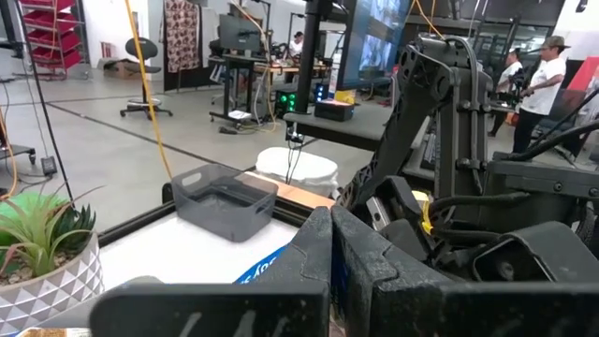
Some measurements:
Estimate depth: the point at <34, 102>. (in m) around 3.58 m
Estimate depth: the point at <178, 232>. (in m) around 0.59 m
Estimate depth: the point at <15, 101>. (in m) around 4.01 m
